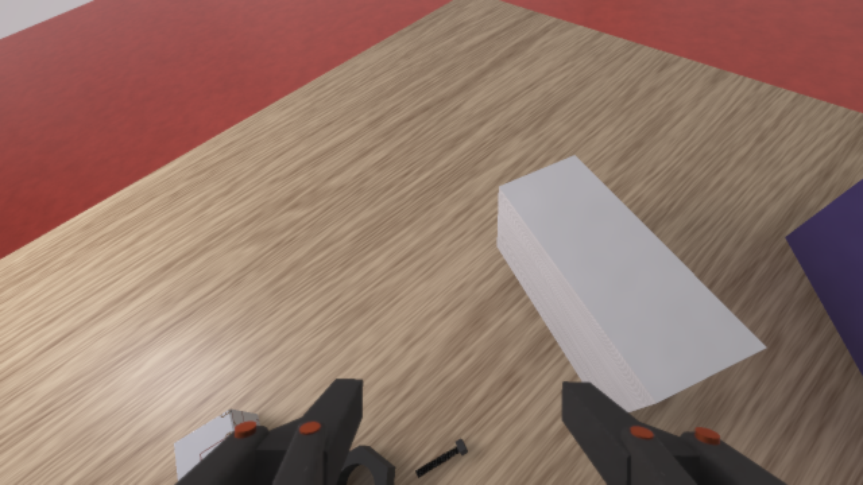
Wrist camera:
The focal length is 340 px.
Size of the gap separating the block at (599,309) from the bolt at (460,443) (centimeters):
9 centimeters
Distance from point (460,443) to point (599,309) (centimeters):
12 centimeters
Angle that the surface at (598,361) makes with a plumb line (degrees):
0 deg
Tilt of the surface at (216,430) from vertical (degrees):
90 deg
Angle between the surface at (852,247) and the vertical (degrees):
0 deg
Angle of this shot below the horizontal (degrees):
56 deg
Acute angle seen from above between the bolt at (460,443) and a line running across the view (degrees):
27 deg
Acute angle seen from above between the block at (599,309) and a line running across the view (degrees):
68 deg
